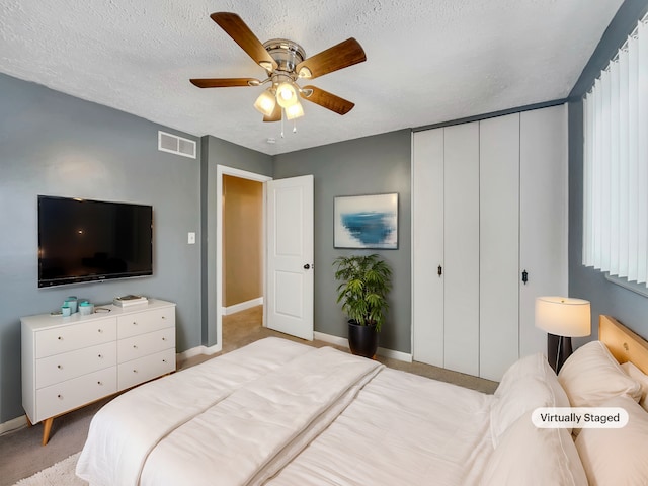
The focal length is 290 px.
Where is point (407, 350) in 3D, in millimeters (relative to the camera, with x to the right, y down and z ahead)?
(934, 1206, 3248)

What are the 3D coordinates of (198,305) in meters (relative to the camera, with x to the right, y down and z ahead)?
(-1.47, 0.73, 3.41)

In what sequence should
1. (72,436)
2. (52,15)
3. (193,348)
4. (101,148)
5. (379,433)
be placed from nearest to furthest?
(379,433)
(52,15)
(72,436)
(101,148)
(193,348)

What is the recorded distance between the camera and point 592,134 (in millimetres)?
1804

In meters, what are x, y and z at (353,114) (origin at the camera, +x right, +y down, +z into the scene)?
(0.29, -1.24, 2.81)

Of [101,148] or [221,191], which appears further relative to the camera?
[221,191]

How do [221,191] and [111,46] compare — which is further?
[221,191]

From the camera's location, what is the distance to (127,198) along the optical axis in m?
2.77

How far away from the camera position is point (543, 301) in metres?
1.84

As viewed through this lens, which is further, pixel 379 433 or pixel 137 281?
pixel 137 281

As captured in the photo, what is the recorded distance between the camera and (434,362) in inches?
122

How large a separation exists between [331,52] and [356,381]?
172cm

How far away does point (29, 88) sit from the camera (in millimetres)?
2193

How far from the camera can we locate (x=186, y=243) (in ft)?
10.8

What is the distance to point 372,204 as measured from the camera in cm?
344

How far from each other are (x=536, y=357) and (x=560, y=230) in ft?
5.29

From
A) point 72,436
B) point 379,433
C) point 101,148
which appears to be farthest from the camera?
point 101,148

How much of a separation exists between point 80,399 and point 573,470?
285cm

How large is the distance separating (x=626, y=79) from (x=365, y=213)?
236 cm

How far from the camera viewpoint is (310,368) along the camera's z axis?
1.72m

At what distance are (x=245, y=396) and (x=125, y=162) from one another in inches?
98.9

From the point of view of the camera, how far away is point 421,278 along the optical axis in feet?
10.3

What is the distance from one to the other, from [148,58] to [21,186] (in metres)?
1.37
